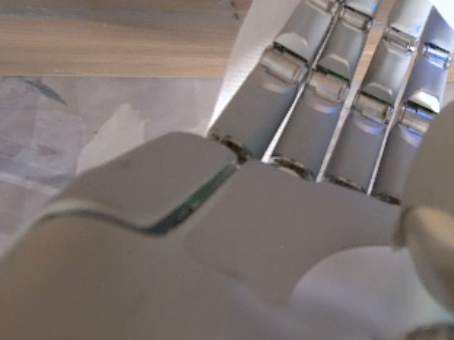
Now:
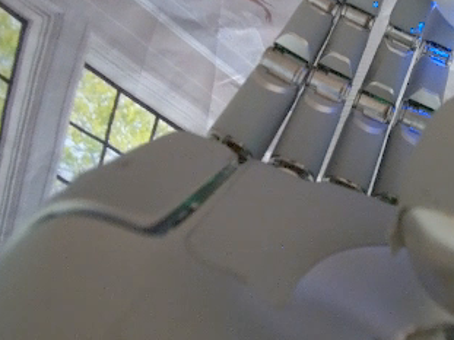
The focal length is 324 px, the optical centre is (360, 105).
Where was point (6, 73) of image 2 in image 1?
out of view
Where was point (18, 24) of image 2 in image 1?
out of view
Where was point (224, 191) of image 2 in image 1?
on the gripper
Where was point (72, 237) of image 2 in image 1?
on the gripper
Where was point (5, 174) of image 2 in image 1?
out of view
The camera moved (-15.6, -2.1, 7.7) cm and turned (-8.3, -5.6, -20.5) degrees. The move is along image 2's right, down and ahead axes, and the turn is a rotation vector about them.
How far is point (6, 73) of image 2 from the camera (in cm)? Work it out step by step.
In image 1: out of view, so can't triangulate
Depth by eye ≈ 42.5 cm
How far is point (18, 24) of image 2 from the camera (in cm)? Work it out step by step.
In image 1: out of view, so can't triangulate
Depth by eye ≈ 41.7 cm
